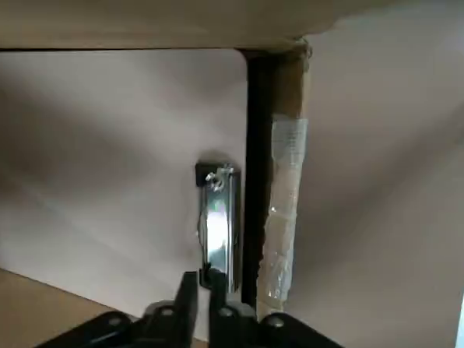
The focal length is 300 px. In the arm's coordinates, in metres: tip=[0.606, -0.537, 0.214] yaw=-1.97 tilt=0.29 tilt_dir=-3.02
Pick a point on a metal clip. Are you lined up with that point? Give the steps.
Metal clip: at (218, 179)
Going straight down, the gripper lands at: (191, 169)
Gap right in the picture ≈ 0.007 m
Gap up in the picture ≈ 0.063 m (as if seen from straight overhead; perspective puts the point's pixel below the landing spot)
Picture right, in the arm's axes = (cos(yaw), sin(yaw)) = (cos(-1.97), sin(-1.97)) = (-0.389, -0.921)
Picture up, in the arm's axes = (-sin(yaw), cos(yaw)) = (0.921, -0.389)
Move = gap right × picture right + gap up × picture up = 0.007 × (-0.389, -0.921) + 0.063 × (0.921, -0.389) = (0.055, -0.031) m
Goal = tip + move = (0.606, -0.537) + (0.055, -0.031) = (0.661, -0.568) m
Distance to move = √(0.055² + (-0.031)²) = 0.063 m
Lined up (within 0.02 m)? 0.063 ≥ 0.02, so no
